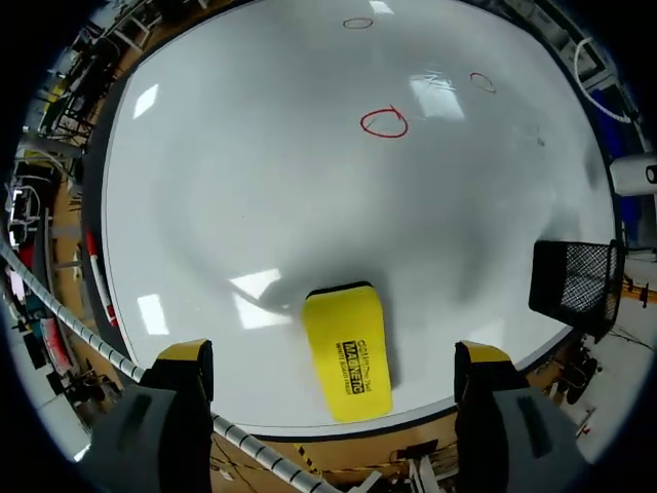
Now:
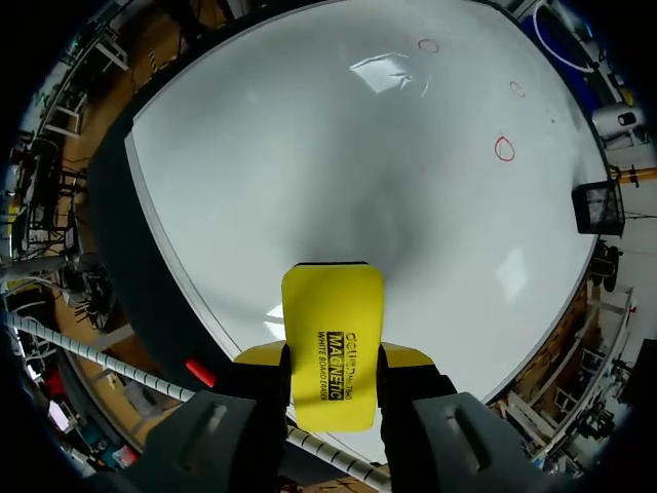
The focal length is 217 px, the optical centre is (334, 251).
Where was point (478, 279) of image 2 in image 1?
[250, 261]
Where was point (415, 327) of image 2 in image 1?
[178, 270]
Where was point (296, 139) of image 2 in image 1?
[180, 98]
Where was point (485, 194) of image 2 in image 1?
[303, 163]
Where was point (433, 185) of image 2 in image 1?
[239, 141]
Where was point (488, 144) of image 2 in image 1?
[352, 110]
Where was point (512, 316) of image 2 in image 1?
[308, 350]
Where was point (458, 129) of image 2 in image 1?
[311, 92]
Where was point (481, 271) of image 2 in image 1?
[258, 253]
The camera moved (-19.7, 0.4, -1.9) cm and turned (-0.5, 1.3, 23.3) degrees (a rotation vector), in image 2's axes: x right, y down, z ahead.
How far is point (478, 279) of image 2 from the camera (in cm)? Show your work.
Match in image 1: (250, 261)
Lens distortion: too large to triangulate
Depth ≈ 17.3 cm
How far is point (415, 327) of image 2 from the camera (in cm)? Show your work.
Match in image 1: (178, 270)
Lens distortion: too large to triangulate
Depth ≈ 17.4 cm
